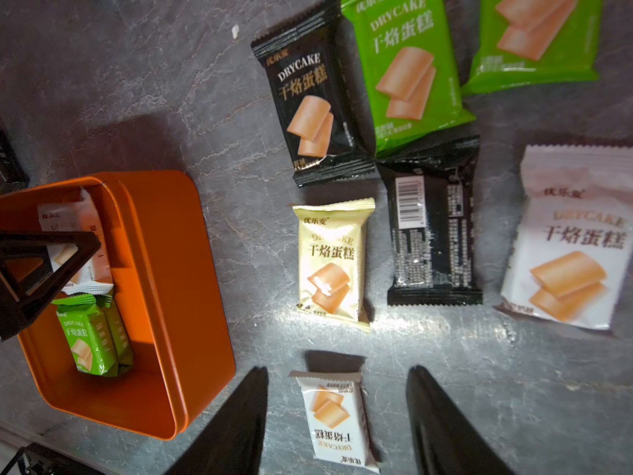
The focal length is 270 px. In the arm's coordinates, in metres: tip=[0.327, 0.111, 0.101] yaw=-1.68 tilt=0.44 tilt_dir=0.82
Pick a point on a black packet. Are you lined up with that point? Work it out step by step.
Black packet: pixel (427, 177)
Where the gripper would land: (383, 286)
Error right in the image: about 0.024 m
Error up in the image: about 0.068 m
Image right, in the arm's axes = (cos(yaw), sin(yaw)) = (cos(-1.68), sin(-1.68)) = (-0.109, -0.994)
Image up, in the arm's axes = (-sin(yaw), cos(yaw)) = (0.994, -0.109)
Move = error right * image right + error up * image up = 0.024 * (-0.109, -0.994) + 0.068 * (0.994, -0.109) = (0.065, -0.031) m
Target = tip + move = (0.327, 0.111) + (0.065, -0.031) = (0.392, 0.080) m
Length of the move = sqrt(0.065^2 + (-0.031)^2) = 0.072 m
Lined up (within 0.02 m)? 0.072 >= 0.02, so no
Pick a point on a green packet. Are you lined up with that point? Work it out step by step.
Green packet: pixel (400, 30)
Where the gripper would land: (383, 286)
Error right in the image: about 0.006 m
Error up in the image: about 0.134 m
Image right, in the arm's axes = (cos(yaw), sin(yaw)) = (cos(-1.68), sin(-1.68)) = (-0.109, -0.994)
Image up, in the arm's axes = (-sin(yaw), cos(yaw)) = (0.994, -0.109)
Move = error right * image right + error up * image up = 0.006 * (-0.109, -0.994) + 0.134 * (0.994, -0.109) = (0.133, -0.021) m
Target = tip + move = (0.327, 0.111) + (0.133, -0.021) = (0.460, 0.090) m
Length of the move = sqrt(0.133^2 + (-0.021)^2) = 0.135 m
Lined up (within 0.02 m)? 0.135 >= 0.02, so no
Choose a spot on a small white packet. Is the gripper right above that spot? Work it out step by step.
Small white packet: pixel (337, 422)
Where the gripper would land: (383, 286)
Error right in the image: about -0.028 m
Error up in the image: about -0.100 m
Image right, in the arm's axes = (cos(yaw), sin(yaw)) = (cos(-1.68), sin(-1.68)) = (-0.109, -0.994)
Image up, in the arm's axes = (-sin(yaw), cos(yaw)) = (0.994, -0.109)
Move = error right * image right + error up * image up = -0.028 * (-0.109, -0.994) + (-0.100) * (0.994, -0.109) = (-0.096, 0.039) m
Target = tip + move = (0.327, 0.111) + (-0.096, 0.039) = (0.231, 0.150) m
Length of the move = sqrt((-0.096)^2 + 0.039^2) = 0.104 m
Lined up (within 0.02 m)? 0.104 >= 0.02, so no
